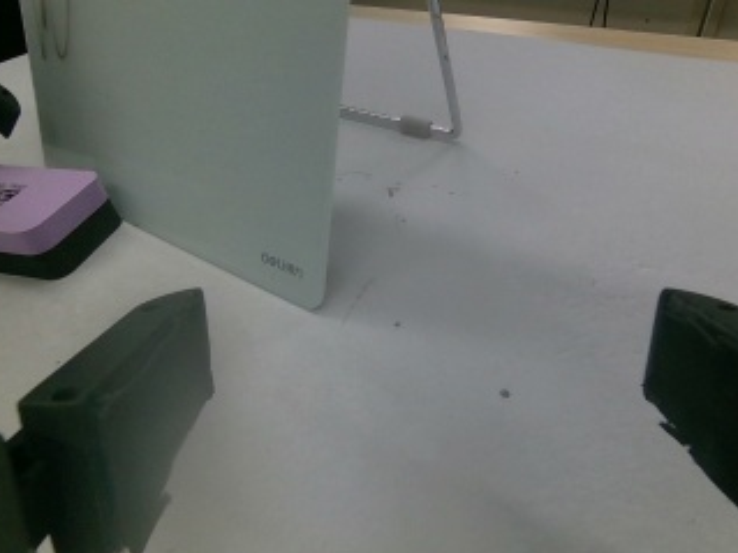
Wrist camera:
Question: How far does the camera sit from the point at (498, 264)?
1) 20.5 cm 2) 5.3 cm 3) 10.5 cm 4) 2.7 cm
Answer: 1) 20.5 cm

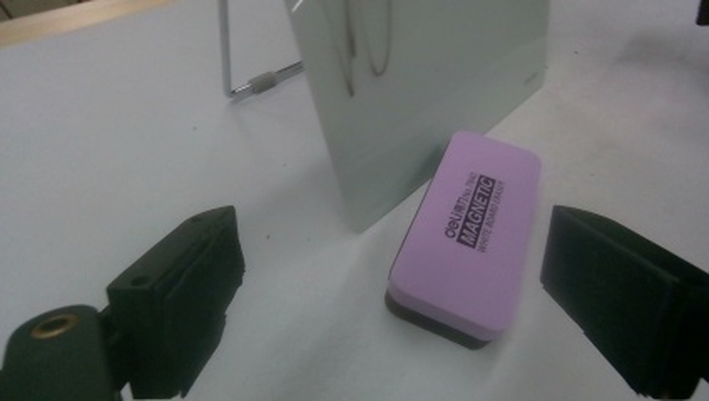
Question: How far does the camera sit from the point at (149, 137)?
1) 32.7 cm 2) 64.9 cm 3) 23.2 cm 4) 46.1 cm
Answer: 3) 23.2 cm

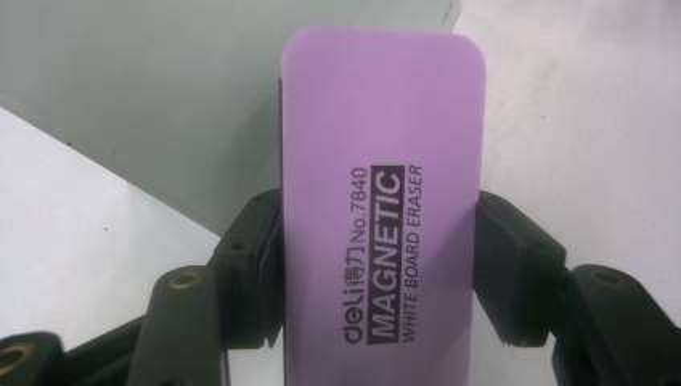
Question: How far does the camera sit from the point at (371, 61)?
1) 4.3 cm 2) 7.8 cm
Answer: 2) 7.8 cm

